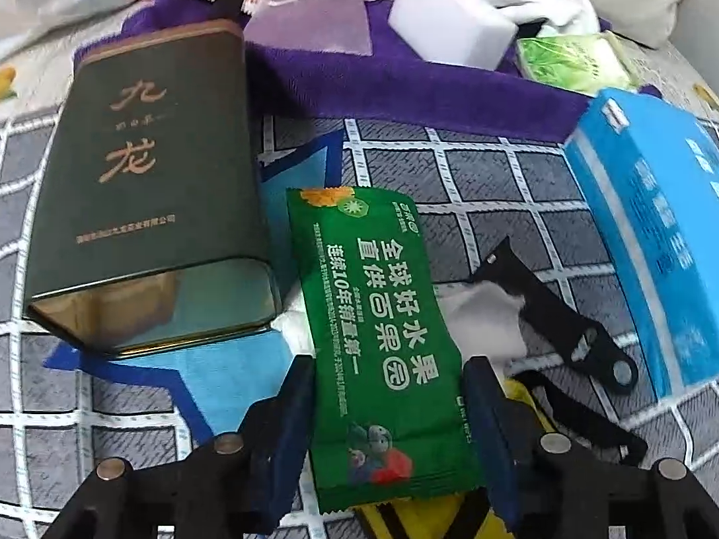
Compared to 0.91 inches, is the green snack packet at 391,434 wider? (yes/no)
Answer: Yes.
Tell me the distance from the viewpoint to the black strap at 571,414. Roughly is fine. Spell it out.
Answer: Five inches.
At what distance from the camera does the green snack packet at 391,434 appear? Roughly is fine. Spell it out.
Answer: Four inches.
